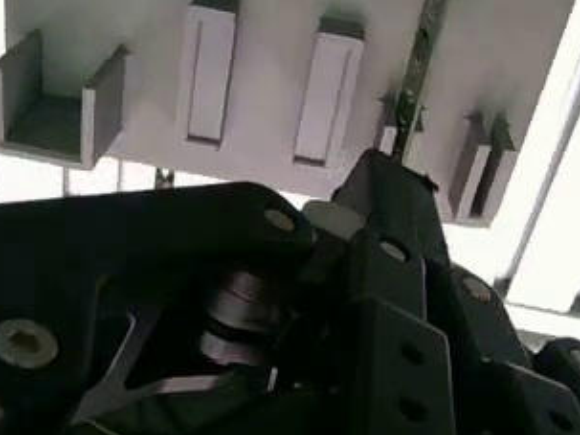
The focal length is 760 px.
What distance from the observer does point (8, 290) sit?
3.18 inches

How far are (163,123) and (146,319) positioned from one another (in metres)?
0.218

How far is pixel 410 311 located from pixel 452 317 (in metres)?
0.015

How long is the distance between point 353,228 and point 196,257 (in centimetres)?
4.1

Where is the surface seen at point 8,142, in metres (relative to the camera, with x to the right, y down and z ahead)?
(-0.101, -0.027, 0.281)

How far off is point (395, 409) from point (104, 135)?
228 millimetres

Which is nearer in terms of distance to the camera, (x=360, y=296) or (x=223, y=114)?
(x=360, y=296)

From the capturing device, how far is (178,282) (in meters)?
0.103

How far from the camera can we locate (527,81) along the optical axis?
290 millimetres

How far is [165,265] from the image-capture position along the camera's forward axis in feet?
0.324

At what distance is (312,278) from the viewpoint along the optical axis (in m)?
0.121

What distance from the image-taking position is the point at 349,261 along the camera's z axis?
11.9cm

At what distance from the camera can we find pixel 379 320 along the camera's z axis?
0.097m

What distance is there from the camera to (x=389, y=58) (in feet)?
0.951

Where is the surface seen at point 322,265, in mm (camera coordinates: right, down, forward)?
(5, 8, 124)

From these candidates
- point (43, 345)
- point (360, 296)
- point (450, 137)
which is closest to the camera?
point (43, 345)

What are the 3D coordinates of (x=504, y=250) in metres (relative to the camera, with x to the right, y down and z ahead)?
(0.098, 0.015, 0.339)

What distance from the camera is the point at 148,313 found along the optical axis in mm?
102

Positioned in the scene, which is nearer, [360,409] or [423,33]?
[360,409]

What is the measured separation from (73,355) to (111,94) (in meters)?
0.227

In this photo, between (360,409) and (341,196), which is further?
(341,196)

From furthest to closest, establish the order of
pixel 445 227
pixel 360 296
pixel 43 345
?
1. pixel 445 227
2. pixel 360 296
3. pixel 43 345
